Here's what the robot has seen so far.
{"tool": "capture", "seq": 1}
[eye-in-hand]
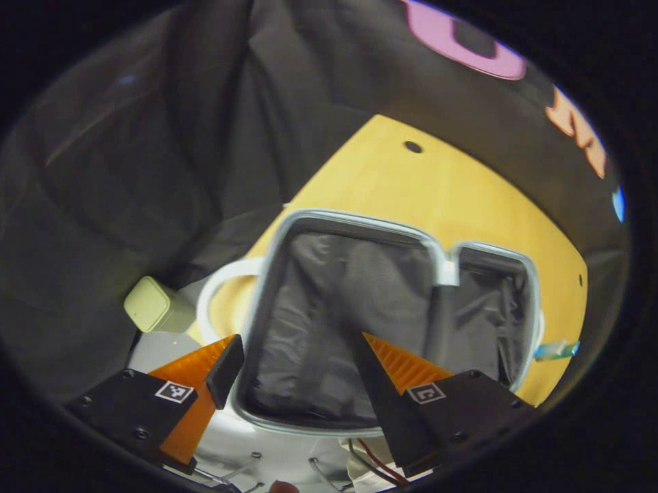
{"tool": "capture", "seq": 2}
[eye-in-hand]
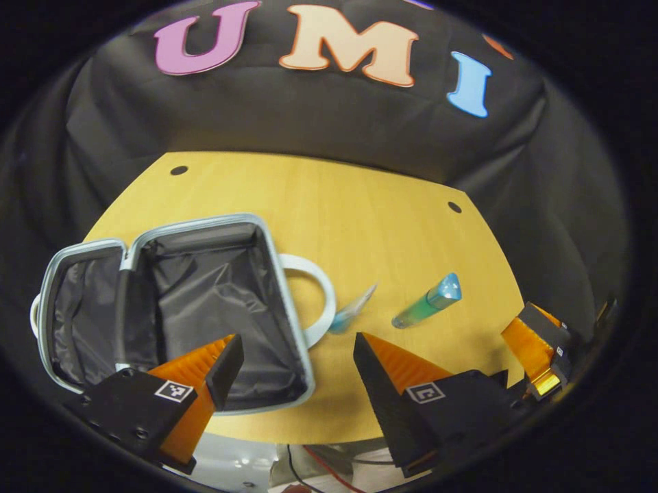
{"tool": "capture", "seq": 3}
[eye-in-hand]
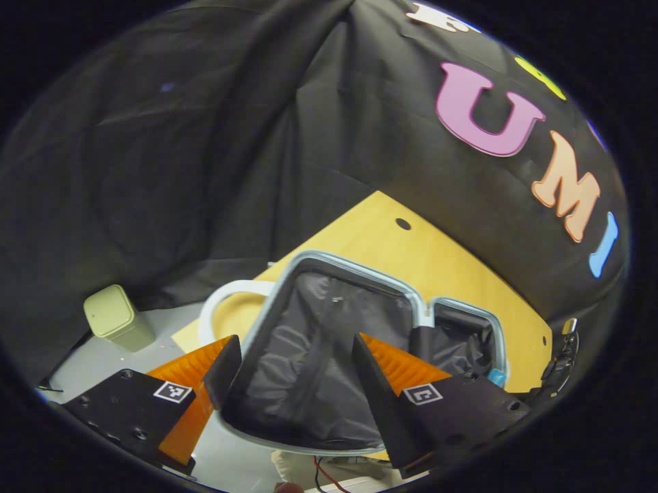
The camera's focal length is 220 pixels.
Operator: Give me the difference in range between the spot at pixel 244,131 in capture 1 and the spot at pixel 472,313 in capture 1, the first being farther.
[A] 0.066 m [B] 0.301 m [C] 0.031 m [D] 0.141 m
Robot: [B]
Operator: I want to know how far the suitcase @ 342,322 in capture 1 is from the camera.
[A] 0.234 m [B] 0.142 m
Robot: [A]
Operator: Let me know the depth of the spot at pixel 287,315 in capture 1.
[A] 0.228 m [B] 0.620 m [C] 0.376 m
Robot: [A]
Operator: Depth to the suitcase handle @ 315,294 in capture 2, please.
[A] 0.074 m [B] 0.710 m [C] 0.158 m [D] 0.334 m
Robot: [D]
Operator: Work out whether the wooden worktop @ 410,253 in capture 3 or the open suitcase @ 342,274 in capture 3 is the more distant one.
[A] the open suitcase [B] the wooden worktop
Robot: [B]
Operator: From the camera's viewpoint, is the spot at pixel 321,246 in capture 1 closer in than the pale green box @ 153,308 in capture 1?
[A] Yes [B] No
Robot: [A]
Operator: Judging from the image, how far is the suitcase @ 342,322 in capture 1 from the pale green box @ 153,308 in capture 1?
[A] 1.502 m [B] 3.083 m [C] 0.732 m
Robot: [C]
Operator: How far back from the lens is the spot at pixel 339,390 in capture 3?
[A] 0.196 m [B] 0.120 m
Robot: [A]
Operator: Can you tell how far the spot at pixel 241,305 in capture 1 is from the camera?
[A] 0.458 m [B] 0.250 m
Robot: [B]
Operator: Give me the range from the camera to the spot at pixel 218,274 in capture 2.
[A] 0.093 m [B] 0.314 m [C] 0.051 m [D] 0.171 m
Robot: [B]
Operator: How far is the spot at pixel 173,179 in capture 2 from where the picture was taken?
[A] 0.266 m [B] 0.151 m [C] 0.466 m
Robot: [C]
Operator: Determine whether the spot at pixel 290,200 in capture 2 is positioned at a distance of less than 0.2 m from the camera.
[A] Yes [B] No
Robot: [B]
